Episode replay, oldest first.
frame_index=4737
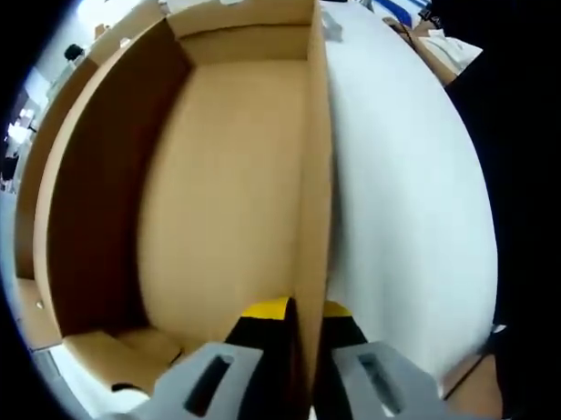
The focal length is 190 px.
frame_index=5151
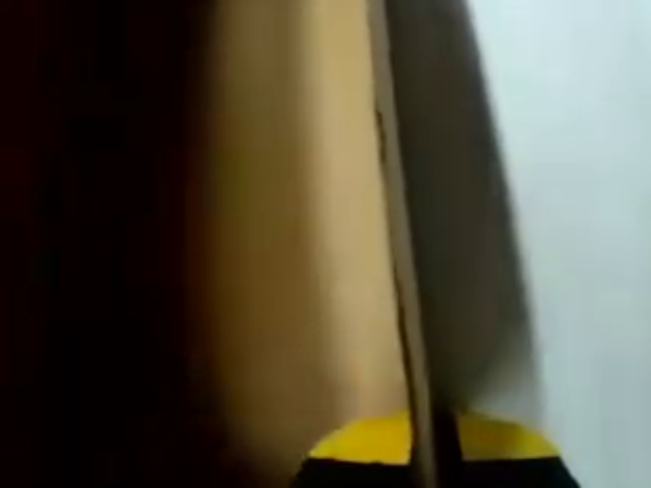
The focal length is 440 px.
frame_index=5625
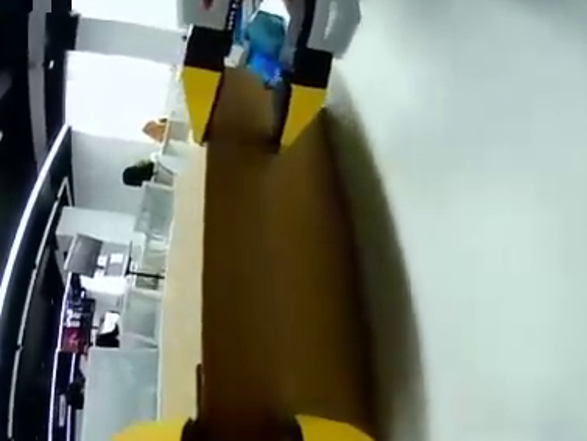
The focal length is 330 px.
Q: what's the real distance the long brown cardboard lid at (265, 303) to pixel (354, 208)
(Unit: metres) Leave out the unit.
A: 0.099
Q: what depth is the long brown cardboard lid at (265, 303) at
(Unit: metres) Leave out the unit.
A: 0.143
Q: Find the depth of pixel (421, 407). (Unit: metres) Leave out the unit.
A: 0.127
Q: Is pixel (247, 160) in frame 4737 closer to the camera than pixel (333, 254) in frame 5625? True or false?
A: True.
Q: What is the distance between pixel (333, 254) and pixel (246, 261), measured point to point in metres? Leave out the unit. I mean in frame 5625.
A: 0.055
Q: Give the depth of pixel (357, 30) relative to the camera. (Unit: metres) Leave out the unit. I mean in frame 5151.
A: 0.149
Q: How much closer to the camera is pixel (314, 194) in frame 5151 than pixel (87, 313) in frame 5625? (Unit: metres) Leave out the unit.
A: 2.714
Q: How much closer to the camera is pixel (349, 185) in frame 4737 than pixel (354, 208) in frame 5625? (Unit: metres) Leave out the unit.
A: 0.075
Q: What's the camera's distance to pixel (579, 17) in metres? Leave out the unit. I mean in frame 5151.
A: 0.124
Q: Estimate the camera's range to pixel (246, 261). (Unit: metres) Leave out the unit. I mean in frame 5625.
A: 0.150
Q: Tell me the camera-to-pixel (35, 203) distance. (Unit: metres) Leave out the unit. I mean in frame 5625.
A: 3.762
